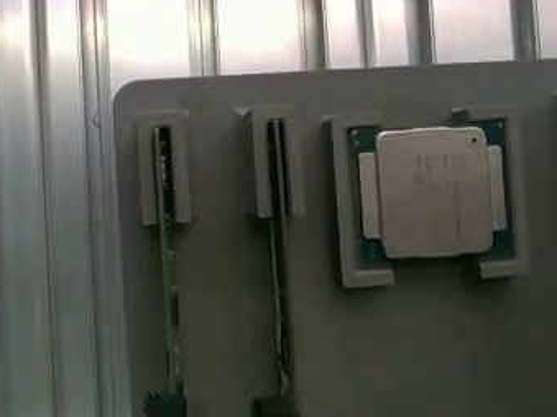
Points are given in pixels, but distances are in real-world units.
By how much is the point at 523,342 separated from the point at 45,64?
19.7cm

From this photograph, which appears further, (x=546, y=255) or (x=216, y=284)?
(x=546, y=255)

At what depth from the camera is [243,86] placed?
0.227 m

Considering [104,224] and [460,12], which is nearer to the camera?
[104,224]

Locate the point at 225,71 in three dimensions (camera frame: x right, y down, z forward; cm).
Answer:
(-1.9, -5.0, 23.1)

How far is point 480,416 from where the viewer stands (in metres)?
0.243

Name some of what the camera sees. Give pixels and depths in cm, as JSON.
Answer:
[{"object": "grey holder", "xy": [452, 381], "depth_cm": 24.1}, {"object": "ram", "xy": [166, 299], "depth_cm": 20.1}]

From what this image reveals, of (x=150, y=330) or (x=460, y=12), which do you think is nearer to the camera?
(x=150, y=330)

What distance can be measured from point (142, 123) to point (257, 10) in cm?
6.7

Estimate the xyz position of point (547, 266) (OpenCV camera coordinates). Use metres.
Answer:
(0.095, 0.020, 0.246)

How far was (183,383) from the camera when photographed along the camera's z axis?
21.7 cm

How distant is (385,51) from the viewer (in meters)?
0.242

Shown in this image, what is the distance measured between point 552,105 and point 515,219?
1.88 inches

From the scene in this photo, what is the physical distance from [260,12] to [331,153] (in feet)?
0.193

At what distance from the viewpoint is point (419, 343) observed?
0.238 meters

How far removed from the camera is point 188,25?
23.0 cm

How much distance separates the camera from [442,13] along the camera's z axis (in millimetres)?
246

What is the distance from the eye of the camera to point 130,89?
0.221m
